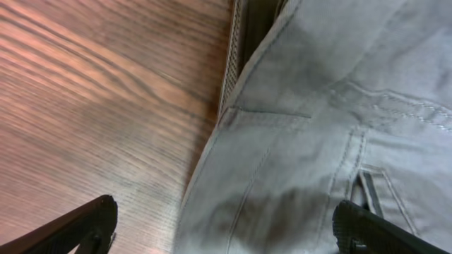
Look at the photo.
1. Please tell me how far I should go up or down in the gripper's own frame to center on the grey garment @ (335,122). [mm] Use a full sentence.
To bring the jaws onto the grey garment @ (335,122) vertically in the wrist view, the gripper should travel 9 millimetres up.
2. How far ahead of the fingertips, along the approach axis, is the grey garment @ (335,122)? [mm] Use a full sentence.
Along the tool axis, the grey garment @ (335,122) sits beyond the tool tip by 66 millimetres.
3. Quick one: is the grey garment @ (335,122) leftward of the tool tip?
nope
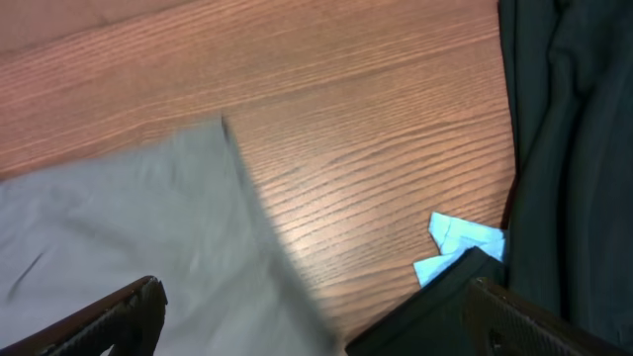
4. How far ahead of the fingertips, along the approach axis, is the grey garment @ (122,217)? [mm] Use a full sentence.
Along the tool axis, the grey garment @ (122,217) sits beyond the tool tip by 208 millimetres.
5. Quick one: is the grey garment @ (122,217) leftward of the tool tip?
yep
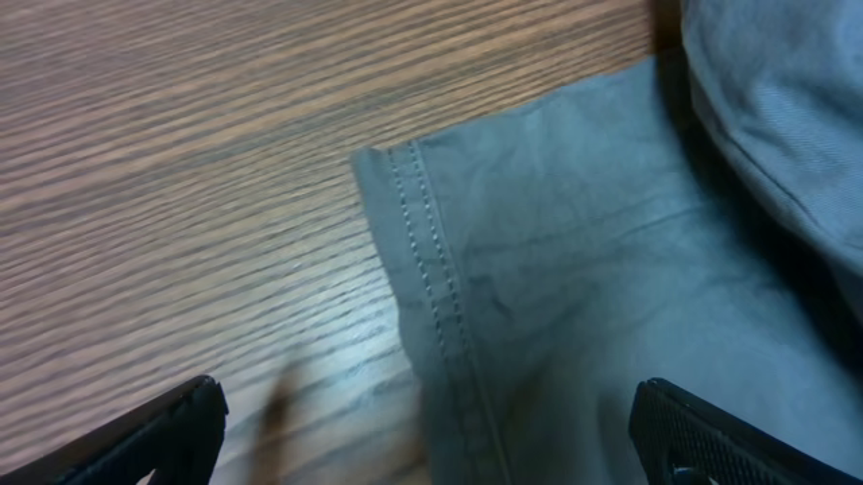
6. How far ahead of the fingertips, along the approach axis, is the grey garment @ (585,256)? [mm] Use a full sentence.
Along the tool axis, the grey garment @ (585,256) sits beyond the tool tip by 54 millimetres.
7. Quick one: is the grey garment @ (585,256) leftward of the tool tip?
nope
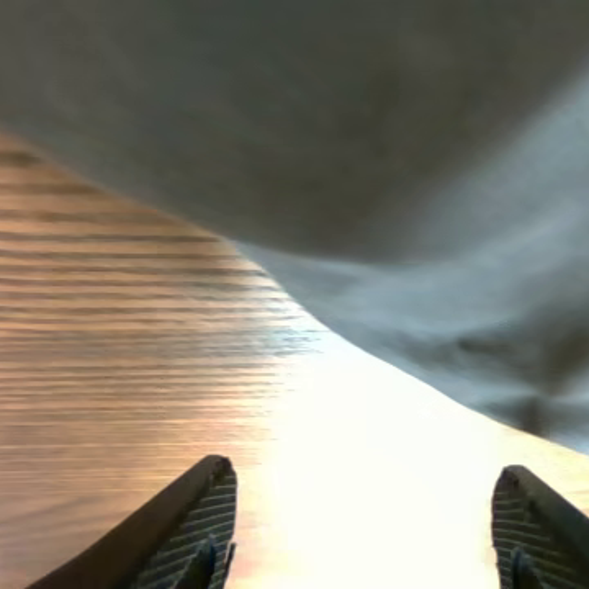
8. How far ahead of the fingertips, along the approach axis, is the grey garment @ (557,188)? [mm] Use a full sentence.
Along the tool axis, the grey garment @ (557,188) sits beyond the tool tip by 8 millimetres.
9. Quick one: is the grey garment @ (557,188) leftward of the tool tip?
nope
